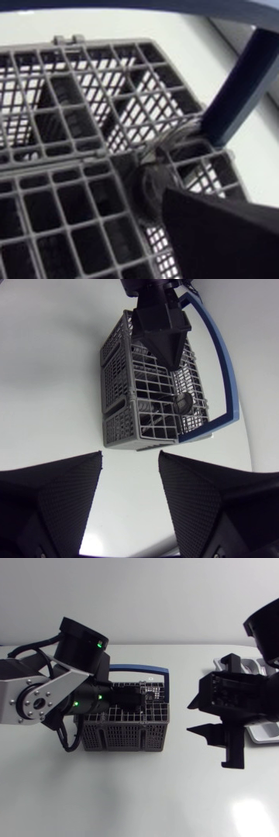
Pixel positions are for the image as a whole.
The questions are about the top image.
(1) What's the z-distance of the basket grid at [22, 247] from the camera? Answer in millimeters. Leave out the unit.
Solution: 142
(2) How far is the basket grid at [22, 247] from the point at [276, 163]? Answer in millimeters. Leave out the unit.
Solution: 319
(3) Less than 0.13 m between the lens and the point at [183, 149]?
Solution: No.
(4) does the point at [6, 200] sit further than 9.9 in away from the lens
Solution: No.
